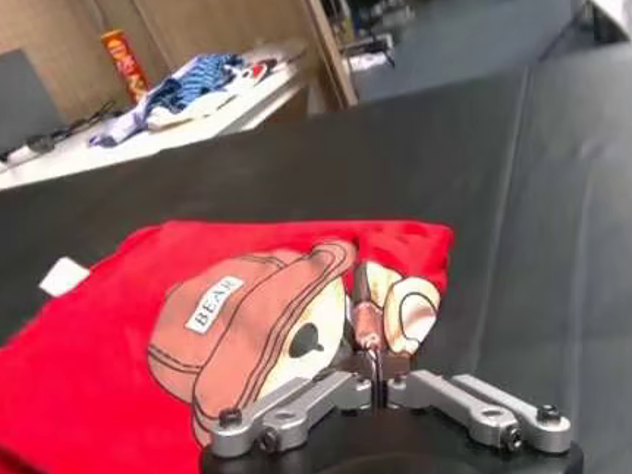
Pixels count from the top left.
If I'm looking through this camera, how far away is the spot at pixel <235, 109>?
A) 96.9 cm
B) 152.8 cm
A)
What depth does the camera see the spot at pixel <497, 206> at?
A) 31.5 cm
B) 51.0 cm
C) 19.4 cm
A)
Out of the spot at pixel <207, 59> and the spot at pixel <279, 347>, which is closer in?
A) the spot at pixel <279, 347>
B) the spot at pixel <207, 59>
A)
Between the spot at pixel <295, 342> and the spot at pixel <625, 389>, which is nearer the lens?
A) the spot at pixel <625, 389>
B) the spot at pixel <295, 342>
A)
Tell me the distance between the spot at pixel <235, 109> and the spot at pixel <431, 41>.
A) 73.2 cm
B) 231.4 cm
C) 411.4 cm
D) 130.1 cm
C)
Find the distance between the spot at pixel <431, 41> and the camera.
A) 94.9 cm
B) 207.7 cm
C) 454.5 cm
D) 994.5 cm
C)
